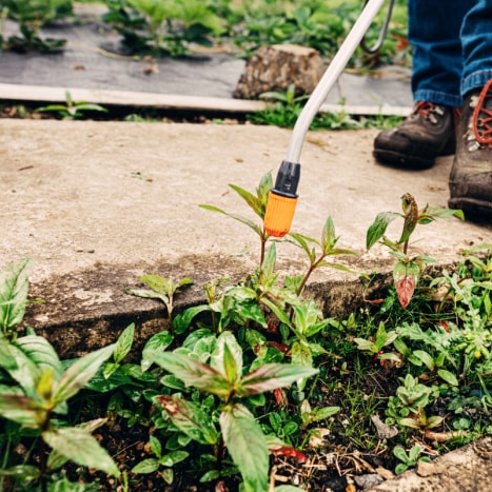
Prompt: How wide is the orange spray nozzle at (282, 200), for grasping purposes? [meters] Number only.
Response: 0.028

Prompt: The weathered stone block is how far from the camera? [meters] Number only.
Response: 1.283

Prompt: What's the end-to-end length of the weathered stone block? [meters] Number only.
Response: 0.168

